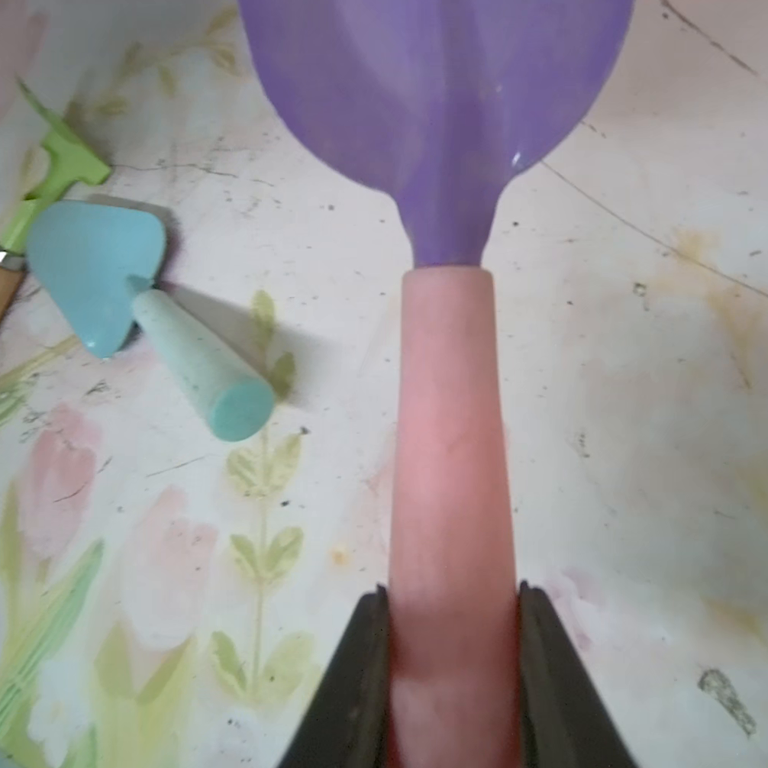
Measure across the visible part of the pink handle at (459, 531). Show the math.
Real size ~ 2.0 cm
Opposite edges: (391, 533), (512, 531)
Size in the image = sqrt((512 - 391)**2 + (533 - 531)**2) = 121 px
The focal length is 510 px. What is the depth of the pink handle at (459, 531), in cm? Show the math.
Distance = focal length * real size / size in the image = 510 * 2.0 / 121 = 8.4 cm
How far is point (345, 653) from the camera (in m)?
0.077
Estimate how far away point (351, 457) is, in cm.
20.5
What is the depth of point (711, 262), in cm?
16.6
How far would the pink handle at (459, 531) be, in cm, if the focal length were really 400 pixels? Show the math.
Distance = focal length * real size / size in the image = 400 * 2.0 / 121 = 6.6 cm
